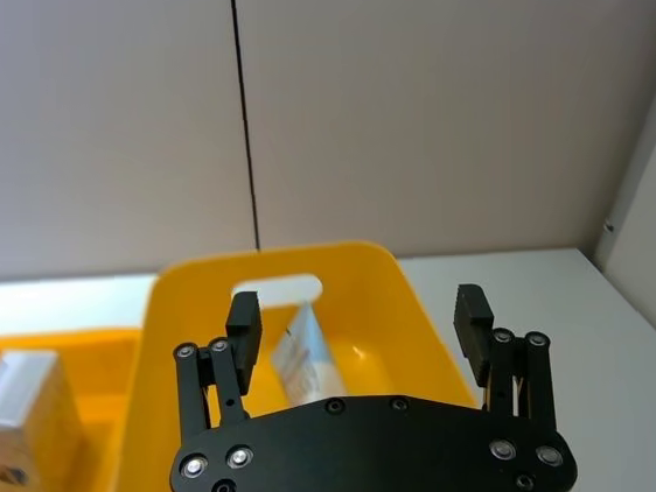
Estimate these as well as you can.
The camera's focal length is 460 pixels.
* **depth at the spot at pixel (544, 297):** 486 mm
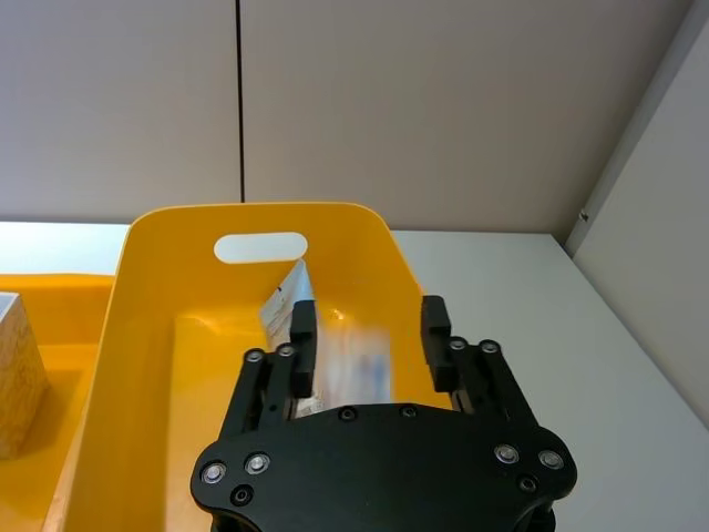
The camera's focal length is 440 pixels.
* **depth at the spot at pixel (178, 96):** 397 mm
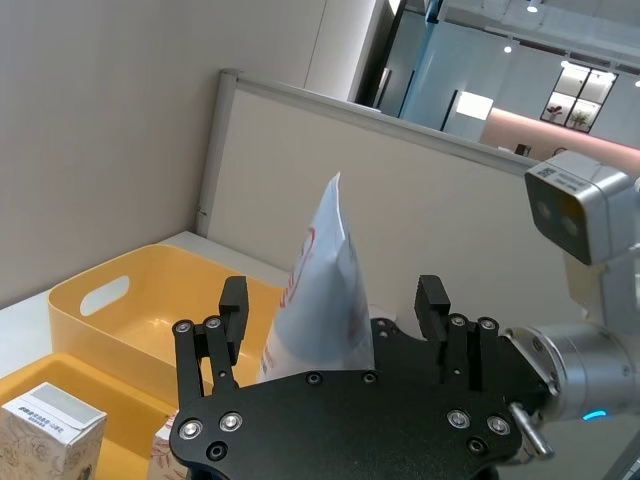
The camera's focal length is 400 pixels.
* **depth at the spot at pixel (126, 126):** 570 mm
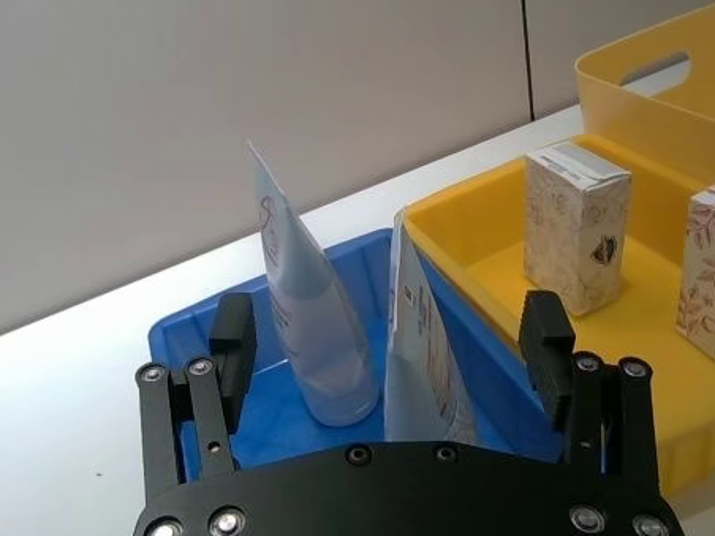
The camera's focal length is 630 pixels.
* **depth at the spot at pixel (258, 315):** 414 mm
